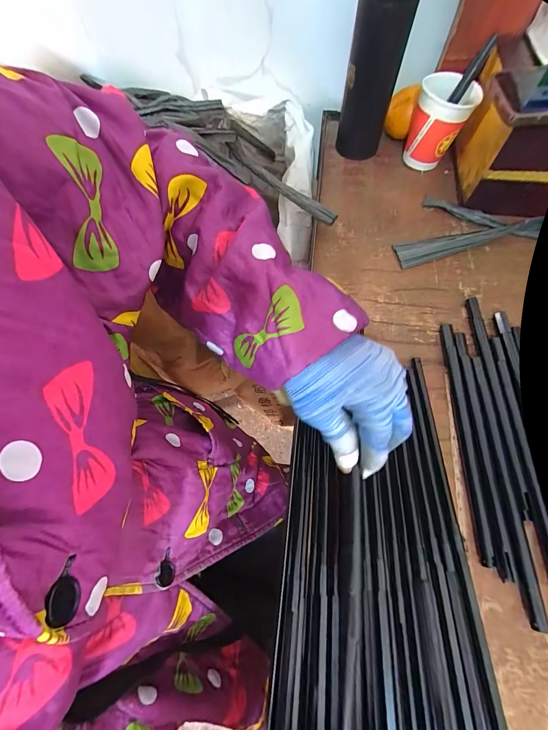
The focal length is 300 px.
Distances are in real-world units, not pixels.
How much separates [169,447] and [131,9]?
0.657m

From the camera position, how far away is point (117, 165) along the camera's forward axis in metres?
0.192

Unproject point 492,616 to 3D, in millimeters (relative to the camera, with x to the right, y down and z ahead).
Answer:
(177, 205, 240)

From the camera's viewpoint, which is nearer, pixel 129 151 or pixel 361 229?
pixel 129 151

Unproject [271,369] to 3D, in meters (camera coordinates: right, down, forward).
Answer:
(-0.001, 0.003, 0.200)

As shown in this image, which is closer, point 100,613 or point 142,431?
point 100,613

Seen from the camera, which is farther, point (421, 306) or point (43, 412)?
point (421, 306)

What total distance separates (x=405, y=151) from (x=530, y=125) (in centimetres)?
17.5

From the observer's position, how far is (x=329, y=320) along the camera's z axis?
0.622 feet

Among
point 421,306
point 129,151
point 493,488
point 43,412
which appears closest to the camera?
point 43,412

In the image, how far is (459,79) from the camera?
1.268 feet

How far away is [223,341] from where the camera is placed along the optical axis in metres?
0.239

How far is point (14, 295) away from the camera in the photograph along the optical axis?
12.9cm

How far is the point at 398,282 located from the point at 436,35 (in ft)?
1.138

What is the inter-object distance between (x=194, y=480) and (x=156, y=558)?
68mm

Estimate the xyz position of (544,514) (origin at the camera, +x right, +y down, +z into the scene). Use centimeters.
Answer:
(24.1, 13.3, 26.2)

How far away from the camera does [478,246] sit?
37.8 centimetres

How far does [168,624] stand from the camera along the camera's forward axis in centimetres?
25.7

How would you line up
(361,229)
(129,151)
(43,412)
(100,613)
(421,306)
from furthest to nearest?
1. (361,229)
2. (421,306)
3. (100,613)
4. (129,151)
5. (43,412)

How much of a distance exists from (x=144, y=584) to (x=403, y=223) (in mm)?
493

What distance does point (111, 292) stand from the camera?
208 millimetres

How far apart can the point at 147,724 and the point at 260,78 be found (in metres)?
0.767

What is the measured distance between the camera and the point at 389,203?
419mm
